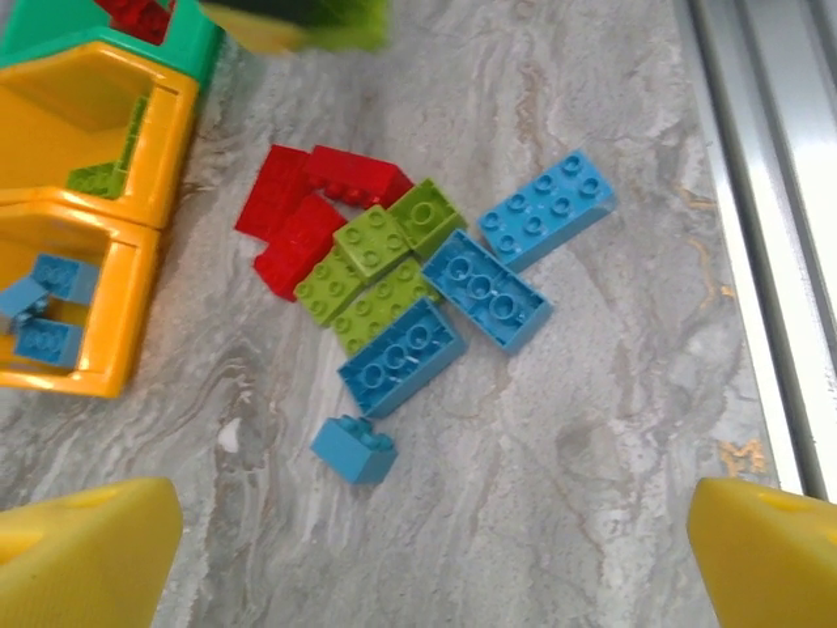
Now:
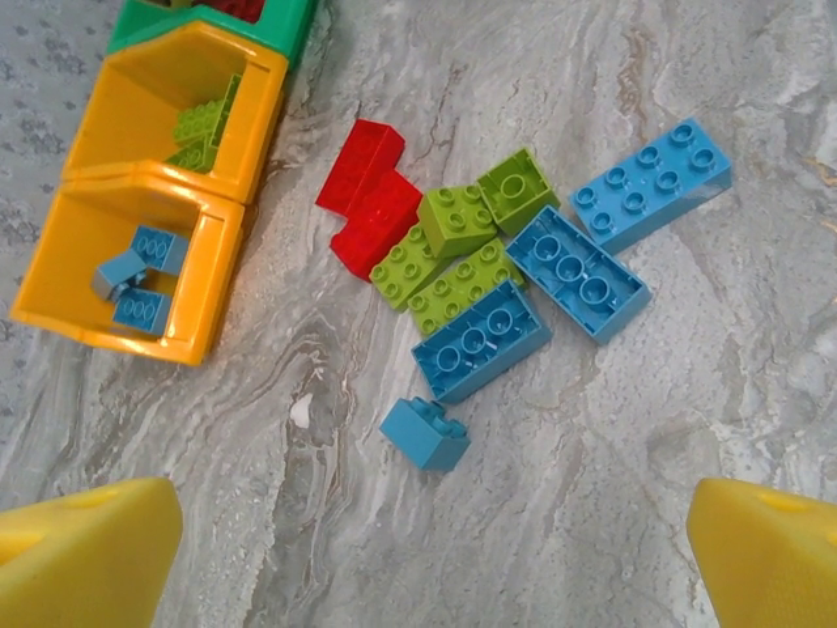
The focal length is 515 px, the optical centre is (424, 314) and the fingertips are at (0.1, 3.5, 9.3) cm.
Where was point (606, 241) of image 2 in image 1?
[511, 261]
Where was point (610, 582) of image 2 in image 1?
[530, 571]
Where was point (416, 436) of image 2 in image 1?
[346, 452]
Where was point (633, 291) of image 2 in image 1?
[537, 305]
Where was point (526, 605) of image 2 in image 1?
[457, 601]
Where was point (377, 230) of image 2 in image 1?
[299, 252]
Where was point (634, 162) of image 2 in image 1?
[533, 189]
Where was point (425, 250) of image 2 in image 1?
[349, 268]
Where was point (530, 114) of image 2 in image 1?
[438, 141]
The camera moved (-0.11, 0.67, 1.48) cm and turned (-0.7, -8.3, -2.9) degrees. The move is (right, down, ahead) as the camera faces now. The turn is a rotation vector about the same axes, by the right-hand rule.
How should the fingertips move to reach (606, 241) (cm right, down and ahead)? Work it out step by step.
Same point in image 1: (511, 261)
Lens distortion: small
With the camera's turn undone = (511, 261) rotated by (0.7, 8.3, 2.9) degrees = (593, 259)
Parallax in y = 259 - 241 = 18 px
Pixels from centre = 259 - 314 = -55 px
Depth = (focal length · move down - pixels from centre · move ahead) / parallax = (515 · 0.67 - (-55) · 1.48) / 18 = (345.05 - (-81.4)) / 18 = 426.45 / 18 = 23.7 cm
Right of the camera = (x - centre x) · depth / focal length = (606 - 424) · 23.7 / 515 = 8.4 cm
Down from the camera = (y - centre y) · depth / focal length = (241 - 314) · 23.7 / 515 = -3.4 cm
From the fingertips = (right, down, depth) - fingertips = (8.4, -3.4, 23.7) - (0.1, 3.5, 9.3) = (8.3, -6.9, 14.4) cm
Between the fingers? no
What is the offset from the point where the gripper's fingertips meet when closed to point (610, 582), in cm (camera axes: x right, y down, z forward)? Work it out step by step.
Same point in image 1: (530, 571)
Lens distortion: small
With the camera's turn undone = (530, 571) rotated by (0.7, 8.3, 2.9) degrees = (596, 580)
Parallax in x = 596 - 610 = -14 px
Pixels from centre = 596 - 424 = 172 px
Depth = (focal length · move right - pixels from centre · move ahead) / parallax = (515 · (-0.11) - 172 · 1.48) / (-14) = (-56.65 - 254.56) / (-14) = -311.21 / (-14) = 22.2 cm
Right of the camera = (x - centre x) · depth / focal length = (610 - 424) · 22.2 / 515 = 8.0 cm
Down from the camera = (y - centre y) · depth / focal length = (582 - 314) · 22.2 / 515 = 11.6 cm
From the fingertips = (right, down, depth) - fingertips = (8.0, 11.6, 22.2) - (0.1, 3.5, 9.3) = (7.9, 8.1, 12.9) cm
Between the fingers? no
